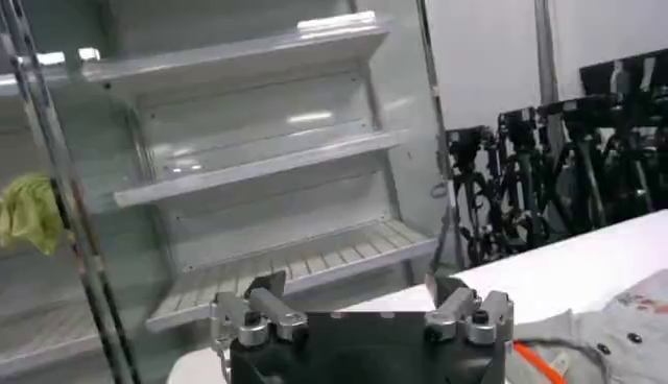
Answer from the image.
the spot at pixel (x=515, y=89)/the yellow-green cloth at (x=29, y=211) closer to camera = the yellow-green cloth at (x=29, y=211)
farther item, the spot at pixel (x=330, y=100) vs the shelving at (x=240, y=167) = the spot at pixel (x=330, y=100)
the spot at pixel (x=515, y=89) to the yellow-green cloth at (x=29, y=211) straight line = 2.04 m
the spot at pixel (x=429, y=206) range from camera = 1.13 m
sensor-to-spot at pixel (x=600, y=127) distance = 1.41 m
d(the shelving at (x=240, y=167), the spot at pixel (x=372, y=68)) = 0.65 m
